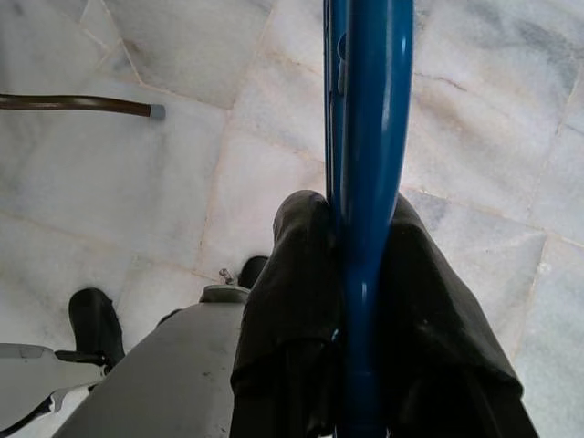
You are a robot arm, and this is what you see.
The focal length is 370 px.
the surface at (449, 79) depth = 0.631 m
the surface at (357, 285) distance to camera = 0.063 m
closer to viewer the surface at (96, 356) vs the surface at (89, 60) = the surface at (96, 356)
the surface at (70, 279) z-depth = 0.608 m
